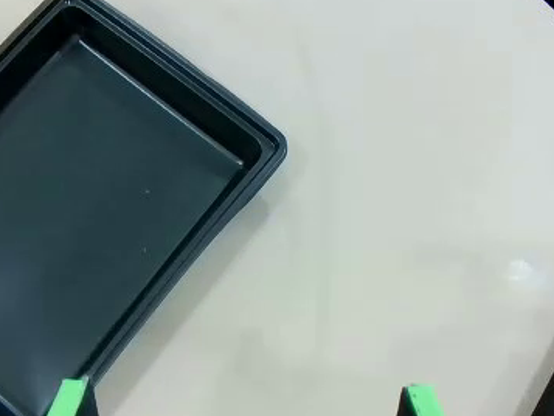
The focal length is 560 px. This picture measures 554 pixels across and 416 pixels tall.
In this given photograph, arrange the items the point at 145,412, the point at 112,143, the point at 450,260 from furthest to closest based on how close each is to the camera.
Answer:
the point at 450,260 > the point at 112,143 > the point at 145,412

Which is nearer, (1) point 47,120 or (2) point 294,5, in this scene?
(1) point 47,120

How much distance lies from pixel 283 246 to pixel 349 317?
50mm

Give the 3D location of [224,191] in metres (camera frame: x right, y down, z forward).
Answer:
(-0.026, -0.008, 0.272)

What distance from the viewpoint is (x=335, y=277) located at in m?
0.281

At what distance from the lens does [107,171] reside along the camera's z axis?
265 mm

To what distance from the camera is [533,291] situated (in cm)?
30.6

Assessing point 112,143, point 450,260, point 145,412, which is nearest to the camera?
point 145,412

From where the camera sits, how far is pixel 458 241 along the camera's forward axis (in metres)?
0.301

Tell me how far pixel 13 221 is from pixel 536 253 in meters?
0.292

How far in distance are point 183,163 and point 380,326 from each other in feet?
0.428

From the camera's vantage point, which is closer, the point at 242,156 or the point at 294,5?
the point at 242,156

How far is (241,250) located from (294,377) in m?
0.068

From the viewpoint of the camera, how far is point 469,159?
0.314 metres

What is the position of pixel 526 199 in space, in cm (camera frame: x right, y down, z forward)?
(15.3, -0.7, 31.8)

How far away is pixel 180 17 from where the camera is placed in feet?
0.965

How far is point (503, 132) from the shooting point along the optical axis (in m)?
0.324

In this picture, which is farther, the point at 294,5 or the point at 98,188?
the point at 294,5

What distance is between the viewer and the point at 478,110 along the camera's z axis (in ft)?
1.061

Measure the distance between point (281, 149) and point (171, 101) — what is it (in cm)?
6.2

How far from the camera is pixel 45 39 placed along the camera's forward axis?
258 millimetres

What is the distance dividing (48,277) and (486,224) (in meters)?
0.239

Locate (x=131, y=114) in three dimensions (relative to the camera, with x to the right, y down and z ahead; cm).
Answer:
(-7.4, -4.8, 27.4)
